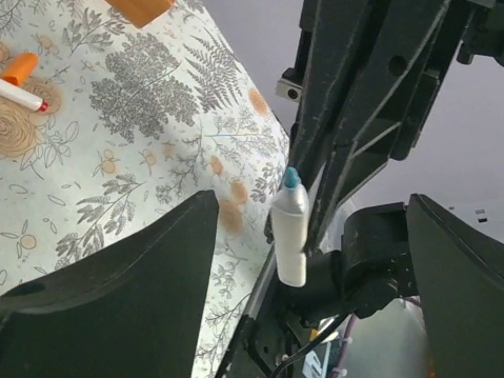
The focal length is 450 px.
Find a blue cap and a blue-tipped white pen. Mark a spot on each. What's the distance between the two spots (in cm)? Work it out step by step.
Blue cap: pixel (291, 179), depth ≈ 16.8 cm
Blue-tipped white pen: pixel (289, 211), depth ≈ 16.3 cm
Offset in the image plane ≈ 1.1 cm
Depth offset = 16.8 - 16.3 = 0.5 cm
Total distance = sqrt(offset in the image plane^2 + depth offset^2) = sqrt(1.1^2 + 0.5^2) = 1.2 cm
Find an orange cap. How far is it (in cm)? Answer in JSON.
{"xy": [22, 65], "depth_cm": 30.4}
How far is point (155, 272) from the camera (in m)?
0.091
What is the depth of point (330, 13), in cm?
18.3
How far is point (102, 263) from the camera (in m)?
0.087
